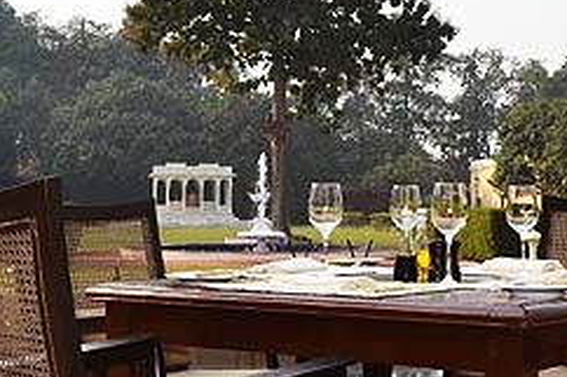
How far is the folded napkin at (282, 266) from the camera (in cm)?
288.5
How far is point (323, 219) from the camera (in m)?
2.79
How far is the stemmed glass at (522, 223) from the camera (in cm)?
270.3
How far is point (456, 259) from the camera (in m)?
2.64
